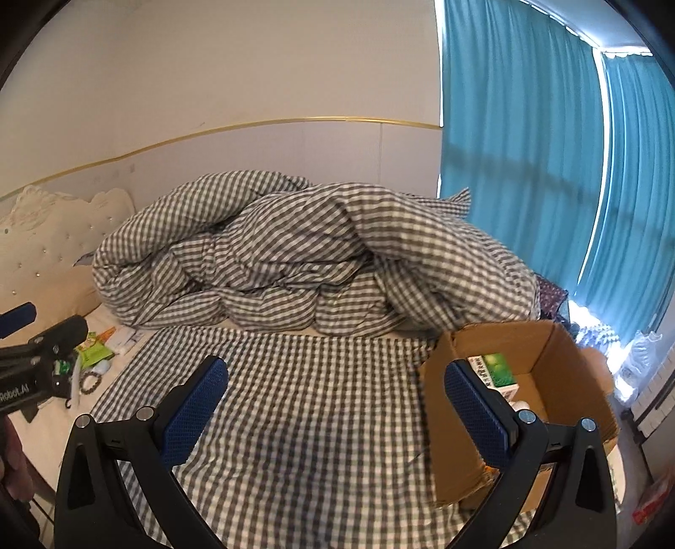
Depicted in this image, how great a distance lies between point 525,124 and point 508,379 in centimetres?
163.7

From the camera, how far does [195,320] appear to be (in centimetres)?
61.8

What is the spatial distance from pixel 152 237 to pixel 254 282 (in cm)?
28.5

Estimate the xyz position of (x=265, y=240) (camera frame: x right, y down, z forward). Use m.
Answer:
(-0.152, -0.090, 0.533)

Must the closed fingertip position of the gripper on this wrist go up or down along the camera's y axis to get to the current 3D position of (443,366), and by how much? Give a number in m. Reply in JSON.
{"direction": "down", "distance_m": 0.097}

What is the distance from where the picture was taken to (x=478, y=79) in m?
0.991

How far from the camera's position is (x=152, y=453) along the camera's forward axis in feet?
0.156

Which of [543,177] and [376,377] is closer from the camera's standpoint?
[376,377]

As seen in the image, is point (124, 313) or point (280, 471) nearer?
point (280, 471)

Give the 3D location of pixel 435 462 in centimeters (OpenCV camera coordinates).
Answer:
(14.3, 26.1, 29.5)

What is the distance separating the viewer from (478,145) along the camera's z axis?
1.204 meters

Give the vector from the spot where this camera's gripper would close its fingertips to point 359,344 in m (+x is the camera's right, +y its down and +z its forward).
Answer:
(0.048, 0.103, 0.452)

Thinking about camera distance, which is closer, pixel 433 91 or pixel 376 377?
pixel 376 377

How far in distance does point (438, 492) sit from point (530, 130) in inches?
73.65

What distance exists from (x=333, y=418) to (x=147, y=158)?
179.3 cm

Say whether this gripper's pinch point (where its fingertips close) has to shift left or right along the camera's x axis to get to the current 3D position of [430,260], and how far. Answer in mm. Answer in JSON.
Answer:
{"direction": "right", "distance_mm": 156}

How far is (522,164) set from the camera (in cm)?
122.9

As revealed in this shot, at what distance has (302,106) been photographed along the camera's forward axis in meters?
1.124

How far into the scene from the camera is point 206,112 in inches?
43.80

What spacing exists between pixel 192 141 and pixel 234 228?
108.4cm

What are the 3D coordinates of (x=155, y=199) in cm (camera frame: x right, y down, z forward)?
(-120.7, -55.2, 135.3)

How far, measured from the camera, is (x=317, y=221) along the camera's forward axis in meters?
0.507

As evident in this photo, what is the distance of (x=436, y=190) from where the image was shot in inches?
51.27

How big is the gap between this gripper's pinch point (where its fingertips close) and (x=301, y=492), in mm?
317

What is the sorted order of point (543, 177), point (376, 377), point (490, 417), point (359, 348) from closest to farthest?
point (490, 417)
point (376, 377)
point (359, 348)
point (543, 177)

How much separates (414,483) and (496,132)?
5.535 feet

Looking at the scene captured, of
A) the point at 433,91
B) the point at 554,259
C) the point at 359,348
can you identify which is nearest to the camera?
the point at 359,348
